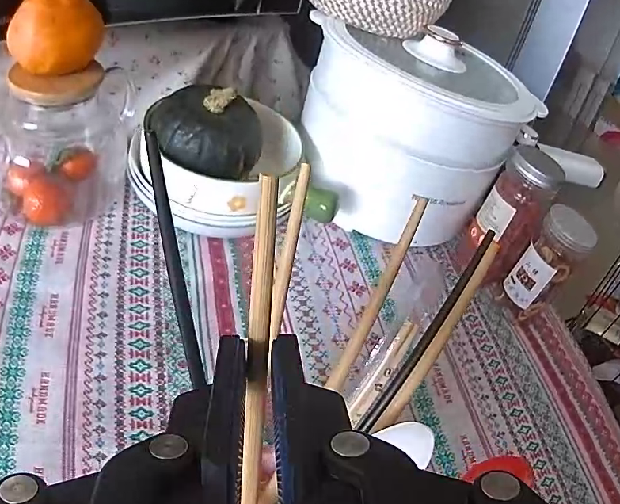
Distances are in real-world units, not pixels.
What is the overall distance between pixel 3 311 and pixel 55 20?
8.87 inches

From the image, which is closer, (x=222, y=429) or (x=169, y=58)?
(x=222, y=429)

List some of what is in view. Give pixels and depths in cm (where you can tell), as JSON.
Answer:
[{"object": "white pot", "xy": [399, 151], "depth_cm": 42.0}, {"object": "dark squash", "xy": [205, 130], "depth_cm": 38.8}, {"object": "wooden chopstick", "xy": [264, 262], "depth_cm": 14.2}, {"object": "white spoon", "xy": [404, 441]}]

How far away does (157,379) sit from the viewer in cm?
32.3

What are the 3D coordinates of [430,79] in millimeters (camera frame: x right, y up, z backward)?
(111, 153, -410)

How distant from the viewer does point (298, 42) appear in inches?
28.72

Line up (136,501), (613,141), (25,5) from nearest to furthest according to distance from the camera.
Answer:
1. (136,501)
2. (25,5)
3. (613,141)

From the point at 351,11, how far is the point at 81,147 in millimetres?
295

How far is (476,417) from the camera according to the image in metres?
0.381

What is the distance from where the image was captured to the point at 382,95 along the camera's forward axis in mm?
396

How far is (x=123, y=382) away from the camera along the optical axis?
31.1 cm

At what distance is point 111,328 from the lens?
0.339 meters

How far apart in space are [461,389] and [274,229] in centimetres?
31.6

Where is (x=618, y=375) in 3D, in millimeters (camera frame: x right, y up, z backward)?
(428, -172, -556)

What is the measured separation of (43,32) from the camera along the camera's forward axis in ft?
0.976

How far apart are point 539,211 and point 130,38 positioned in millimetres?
499

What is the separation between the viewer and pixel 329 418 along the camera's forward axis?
9.0 centimetres

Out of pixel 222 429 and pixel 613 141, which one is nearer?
pixel 222 429
